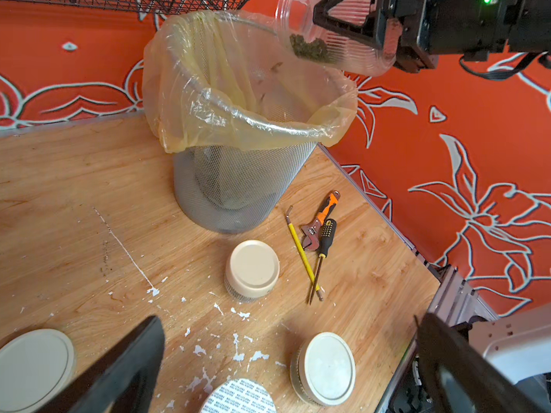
**Robot, is the round lid at (239, 398) under 5.3 inches from your finger tips? (Y/N)**
N

